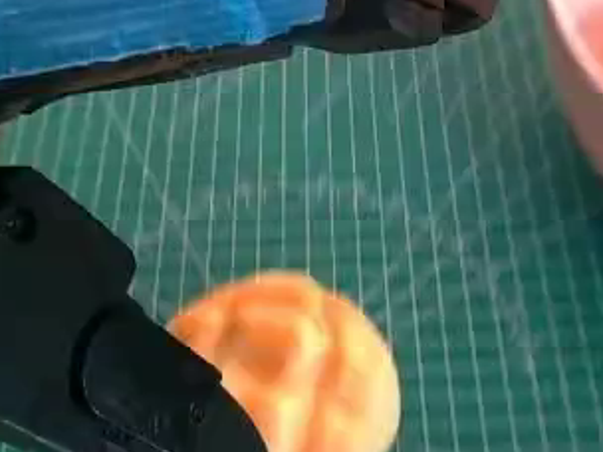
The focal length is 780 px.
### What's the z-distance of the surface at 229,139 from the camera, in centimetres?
33

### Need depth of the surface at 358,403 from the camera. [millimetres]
236

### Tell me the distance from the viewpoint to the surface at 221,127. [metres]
0.33

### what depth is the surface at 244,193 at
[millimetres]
316

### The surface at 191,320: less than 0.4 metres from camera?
yes

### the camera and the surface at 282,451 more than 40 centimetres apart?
no

